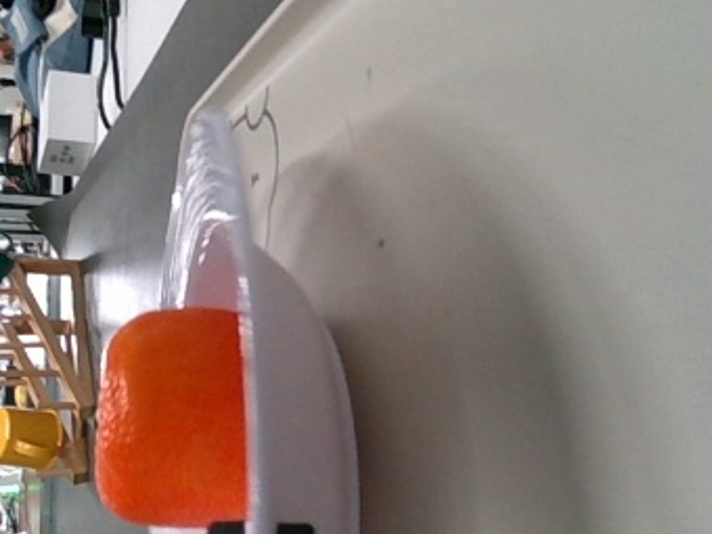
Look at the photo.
Do you think the tray at (304, 419) or the point at (237, 101) is closer to the camera?
tray at (304, 419)

How far back from the lens is the plate at (298, 325)? Give it in cm. Digits only.
18.3

What's the depth of the orange at (174, 415) in this frame? Give it in cm. Digits only.
21.1

Depth of the point at (495, 507) from the viewer? Give it in cm. Digits only.
15.7

is the point at (346, 252) further away than 13 cm from cam
yes

How far off is the point at (413, 300) from whoever took this picture? Give it in cm. Digits only.
19.2

Tell me which of the point at (551, 325) and the point at (685, 218) sits nearer to the lens.
point at (685, 218)

need distance the point at (495, 507) to the point at (237, 101)
Give it in cm. Digits only.
23.5

